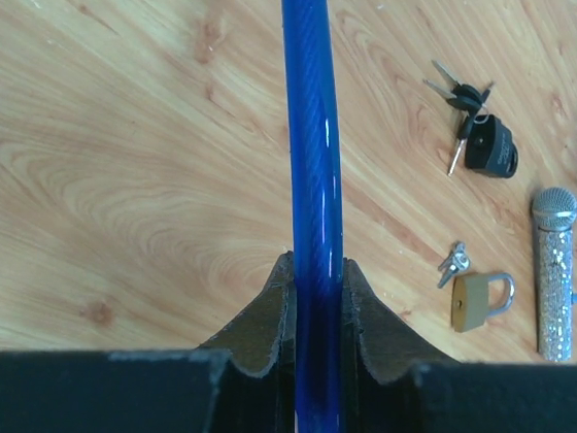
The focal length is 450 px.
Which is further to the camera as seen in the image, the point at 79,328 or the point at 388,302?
the point at 388,302

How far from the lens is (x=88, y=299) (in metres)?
0.25

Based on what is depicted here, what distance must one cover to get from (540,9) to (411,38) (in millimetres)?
259

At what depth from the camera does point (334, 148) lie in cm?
11.7

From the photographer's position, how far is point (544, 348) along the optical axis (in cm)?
56.5

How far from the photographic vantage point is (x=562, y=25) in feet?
1.80

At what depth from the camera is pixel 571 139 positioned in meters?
0.59

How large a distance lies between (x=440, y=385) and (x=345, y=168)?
0.32 metres

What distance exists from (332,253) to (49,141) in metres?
0.18

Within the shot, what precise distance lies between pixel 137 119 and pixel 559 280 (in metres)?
0.52

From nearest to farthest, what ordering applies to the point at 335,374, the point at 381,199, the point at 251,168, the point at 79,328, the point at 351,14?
the point at 335,374, the point at 79,328, the point at 251,168, the point at 351,14, the point at 381,199

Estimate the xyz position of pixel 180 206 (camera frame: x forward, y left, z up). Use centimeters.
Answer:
(27.1, 6.3, 0.6)

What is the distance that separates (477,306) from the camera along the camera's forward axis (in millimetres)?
447

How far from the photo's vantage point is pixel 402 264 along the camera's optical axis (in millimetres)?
396

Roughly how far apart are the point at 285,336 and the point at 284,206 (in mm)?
230

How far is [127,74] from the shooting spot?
0.25m

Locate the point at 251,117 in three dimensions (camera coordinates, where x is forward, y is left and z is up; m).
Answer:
(0.295, 0.023, 0.065)

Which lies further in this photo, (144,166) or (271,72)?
(271,72)

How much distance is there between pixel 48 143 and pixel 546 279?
552 mm

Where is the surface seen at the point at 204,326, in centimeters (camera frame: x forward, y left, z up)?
(28.7, 5.2, -6.9)

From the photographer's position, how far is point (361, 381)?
0.07 m

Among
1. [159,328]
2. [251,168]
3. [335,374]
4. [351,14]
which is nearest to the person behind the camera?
[335,374]

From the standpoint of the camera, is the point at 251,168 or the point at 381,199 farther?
the point at 381,199
